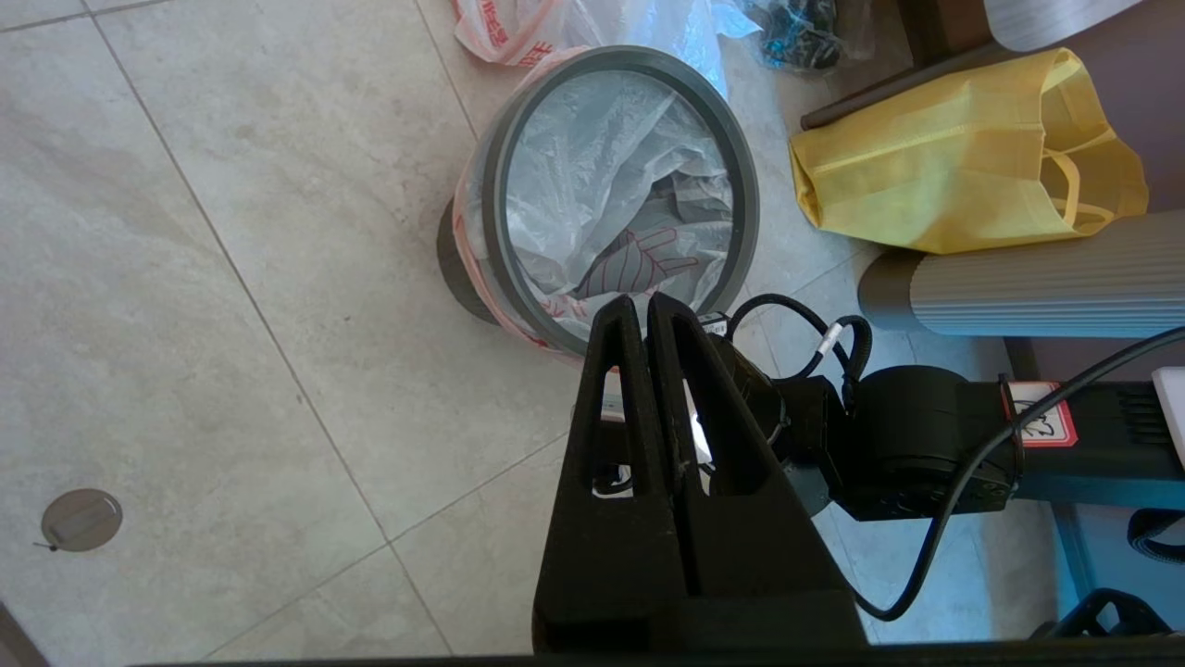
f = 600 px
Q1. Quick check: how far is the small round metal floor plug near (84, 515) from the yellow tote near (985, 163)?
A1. 106.0cm

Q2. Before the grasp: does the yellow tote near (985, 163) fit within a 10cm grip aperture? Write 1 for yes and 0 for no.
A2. 0

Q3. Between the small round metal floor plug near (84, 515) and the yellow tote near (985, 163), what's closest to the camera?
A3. the small round metal floor plug

